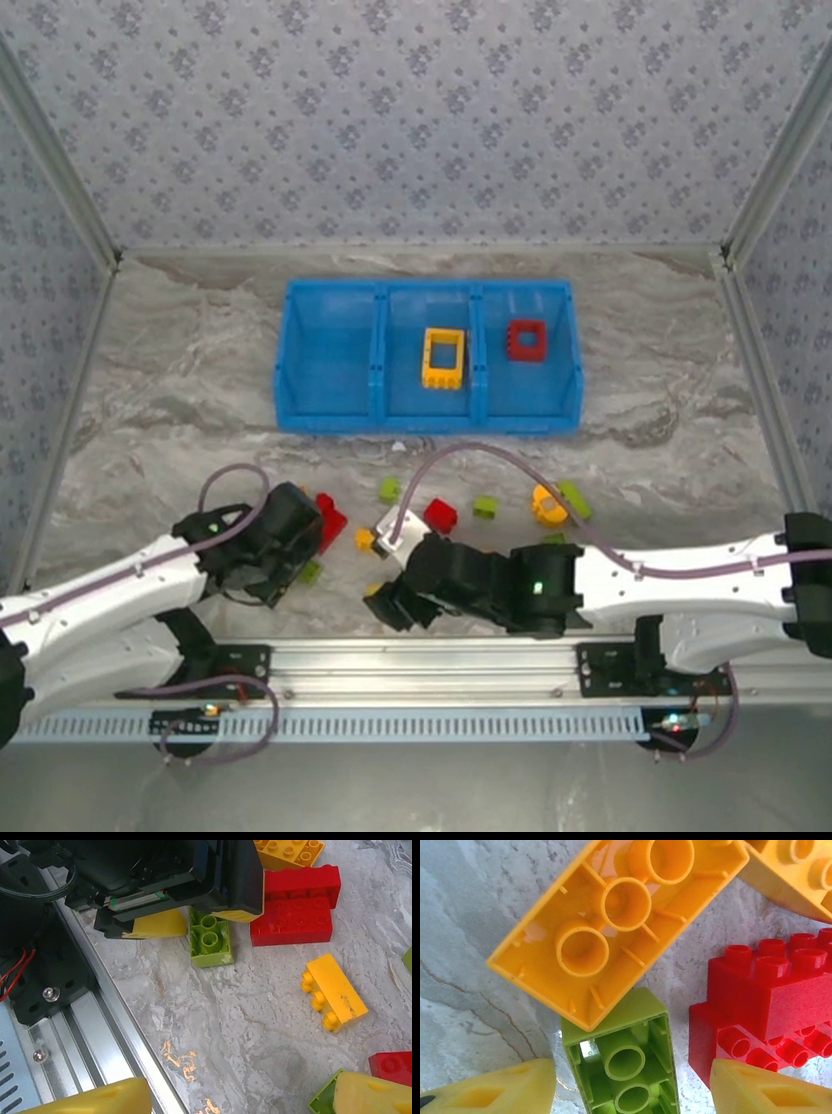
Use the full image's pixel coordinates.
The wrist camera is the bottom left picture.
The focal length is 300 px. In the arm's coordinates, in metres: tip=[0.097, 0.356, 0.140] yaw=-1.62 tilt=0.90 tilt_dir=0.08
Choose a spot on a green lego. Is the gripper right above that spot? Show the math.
Green lego: at (324, 1102)
Spot straight below the gripper: (269, 1104)
Error right in the image ≈ 0.035 m
Error up in the image ≈ 0.001 m
Image right, in the arm's axes = (cos(yaw), sin(yaw)) = (cos(-1.62), sin(-1.62)) = (-0.049, -0.999)
Image up, in the arm's axes = (-sin(yaw), cos(yaw)) = (0.999, -0.049)
Move = error right * image right + error up * image up = 0.035 * (-0.049, -0.999) + 0.001 * (0.999, -0.049) = (-0.001, -0.035) m
New position = tip + move = (0.097, 0.356) + (-0.001, -0.035) = (0.096, 0.321) m
Length of the move = sqrt((-0.001)^2 + (-0.035)^2) = 0.035 m
Lined up (within 0.02 m)? 0.035 >= 0.02, so no
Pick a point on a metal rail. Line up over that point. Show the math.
Metal rail: at (86, 1015)
Spot straight below the gripper: (269, 1104)
Error right in the image ≈ -0.150 m
Error up in the image ≈ 0.073 m
Image right, in the arm's axes = (cos(yaw), sin(yaw)) = (cos(-1.62), sin(-1.62)) = (-0.049, -0.999)
Image up, in the arm's axes = (-sin(yaw), cos(yaw)) = (0.999, -0.049)
Move = error right * image right + error up * image up = -0.150 * (-0.049, -0.999) + 0.073 * (0.999, -0.049) = (0.080, 0.146) m
New position = tip + move = (0.097, 0.356) + (0.080, 0.146) = (0.177, 0.502) m
Length of the move = sqrt(0.080^2 + 0.146^2) = 0.166 m
Lined up already (within 0.02 m)? 0.166 >= 0.02, so no
